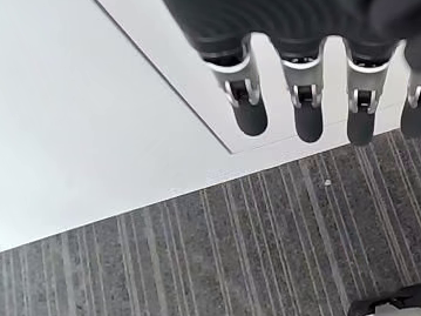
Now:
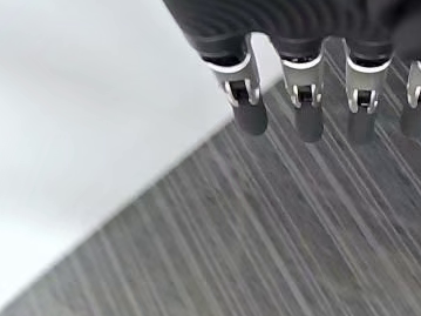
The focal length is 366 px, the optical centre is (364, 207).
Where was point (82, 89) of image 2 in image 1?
out of view
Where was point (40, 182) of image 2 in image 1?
out of view
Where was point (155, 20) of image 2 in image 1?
[18, 164]
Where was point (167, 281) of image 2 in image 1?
out of view
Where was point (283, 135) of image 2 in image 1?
[137, 262]
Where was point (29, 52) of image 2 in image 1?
out of view
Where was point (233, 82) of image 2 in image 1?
on the gripper
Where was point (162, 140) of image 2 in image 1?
[11, 227]
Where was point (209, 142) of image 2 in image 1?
[62, 241]
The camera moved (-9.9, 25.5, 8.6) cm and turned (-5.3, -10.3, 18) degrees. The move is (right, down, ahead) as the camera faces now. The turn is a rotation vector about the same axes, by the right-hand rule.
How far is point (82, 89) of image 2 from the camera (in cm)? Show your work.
Match in image 1: out of view, so can't triangulate
Estimated depth ≈ 48.7 cm
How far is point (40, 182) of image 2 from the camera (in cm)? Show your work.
Match in image 1: out of view, so can't triangulate
Estimated depth ≈ 58.5 cm
